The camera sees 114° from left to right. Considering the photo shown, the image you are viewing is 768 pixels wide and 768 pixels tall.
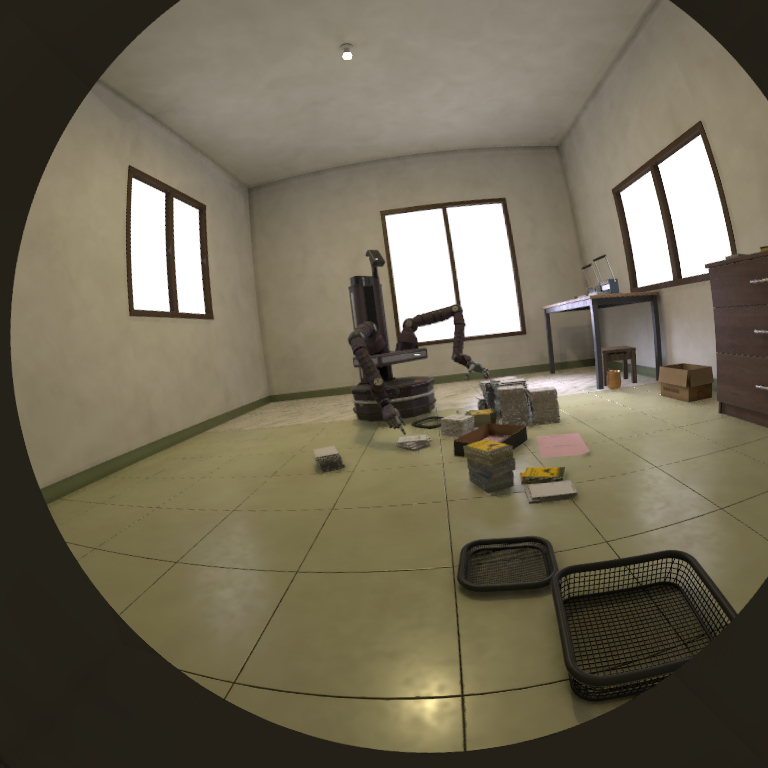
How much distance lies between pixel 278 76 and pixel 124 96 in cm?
125.4

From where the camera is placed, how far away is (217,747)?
1.3 centimetres

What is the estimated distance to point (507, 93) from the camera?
9.141ft

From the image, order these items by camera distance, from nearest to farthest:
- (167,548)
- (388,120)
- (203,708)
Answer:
(203,708) < (167,548) < (388,120)

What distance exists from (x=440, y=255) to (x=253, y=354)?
245.4 cm

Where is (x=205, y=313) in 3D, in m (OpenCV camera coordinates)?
(-1.721, -0.680, 3.412)

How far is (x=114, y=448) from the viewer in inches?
79.68

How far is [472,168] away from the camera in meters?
4.035

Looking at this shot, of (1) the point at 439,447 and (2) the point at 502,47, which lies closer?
(1) the point at 439,447

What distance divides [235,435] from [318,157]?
3211 mm

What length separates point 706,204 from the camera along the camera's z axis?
1.759m

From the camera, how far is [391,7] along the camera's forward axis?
65.92 inches

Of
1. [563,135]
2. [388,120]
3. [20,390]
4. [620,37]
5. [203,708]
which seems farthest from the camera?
[563,135]

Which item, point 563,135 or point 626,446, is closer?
point 626,446

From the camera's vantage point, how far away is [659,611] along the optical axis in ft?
1.688

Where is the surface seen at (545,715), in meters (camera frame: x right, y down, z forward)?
(0.237, 0.486, 0.383)

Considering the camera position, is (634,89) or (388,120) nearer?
(634,89)

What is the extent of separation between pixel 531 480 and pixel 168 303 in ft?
9.742

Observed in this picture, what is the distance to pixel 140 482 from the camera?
1765 mm

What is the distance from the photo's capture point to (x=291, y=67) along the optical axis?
2208 millimetres

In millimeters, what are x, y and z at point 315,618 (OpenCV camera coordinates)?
(-146, 500, 710)

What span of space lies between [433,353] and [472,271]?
106.2 centimetres

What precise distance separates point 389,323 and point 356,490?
3.127 meters
